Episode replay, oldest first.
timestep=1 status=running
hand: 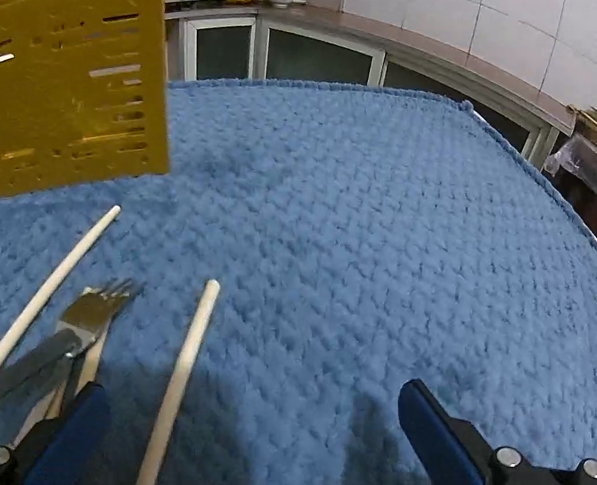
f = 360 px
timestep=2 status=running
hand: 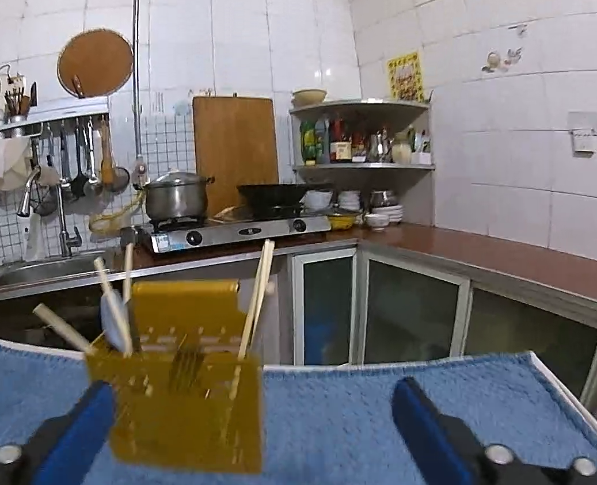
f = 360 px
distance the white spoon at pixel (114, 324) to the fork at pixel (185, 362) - 99 mm
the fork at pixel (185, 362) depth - 249 mm
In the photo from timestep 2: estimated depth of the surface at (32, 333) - 928 mm
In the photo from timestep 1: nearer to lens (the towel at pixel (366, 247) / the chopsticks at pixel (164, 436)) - the chopsticks
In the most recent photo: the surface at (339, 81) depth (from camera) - 2013 mm
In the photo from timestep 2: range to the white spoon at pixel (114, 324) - 295 mm
